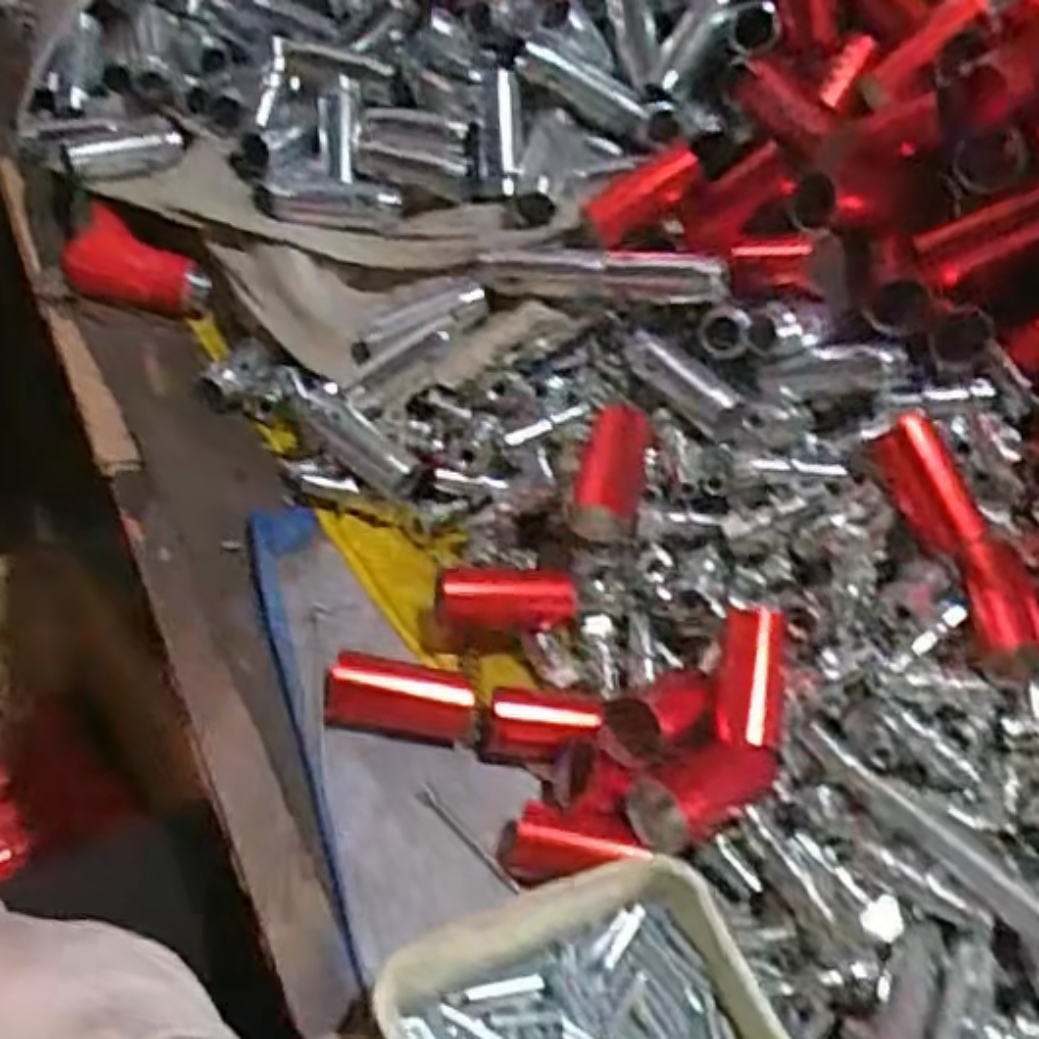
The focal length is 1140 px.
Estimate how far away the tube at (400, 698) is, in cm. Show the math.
Edge pixels: (323, 686), (477, 712)
Actual size: about 6.9 cm
Size in pixels = sqrt((477 - 323)^2 + (712 - 686)^2) = 156 px
Depth = focal length * actual size / size in pixels = 1140 * 6.9 / 156 = 50.4 cm
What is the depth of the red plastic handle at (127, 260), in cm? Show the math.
Edge pixels: (74, 232), (202, 312)
Actual size: about 8.7 cm
Size in pixels = sqrt((202 - 74)^2 + (312 - 232)^2) = 151 px
Depth = focal length * actual size / size in pixels = 1140 * 8.7 / 151 = 65.7 cm
